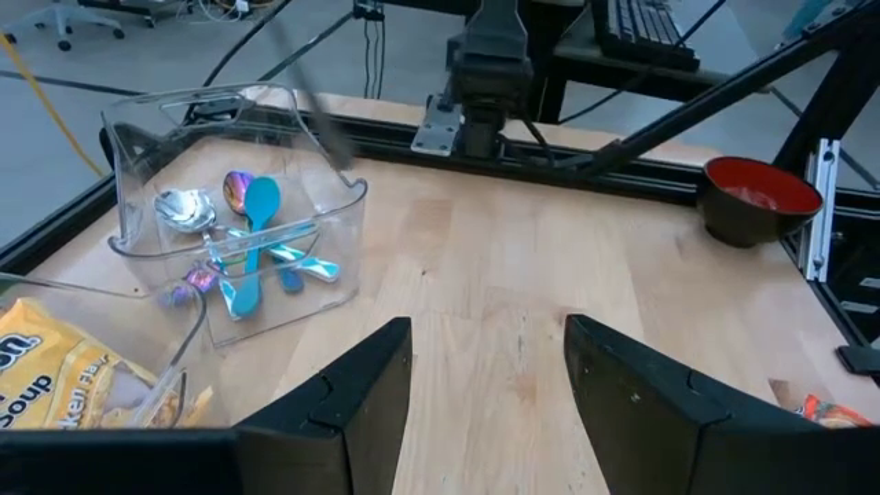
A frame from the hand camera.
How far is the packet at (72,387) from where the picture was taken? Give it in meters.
0.24 meters
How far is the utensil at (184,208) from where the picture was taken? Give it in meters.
0.43 meters
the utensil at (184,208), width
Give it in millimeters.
56 millimeters
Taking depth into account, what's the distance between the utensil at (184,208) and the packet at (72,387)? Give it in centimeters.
23 centimeters
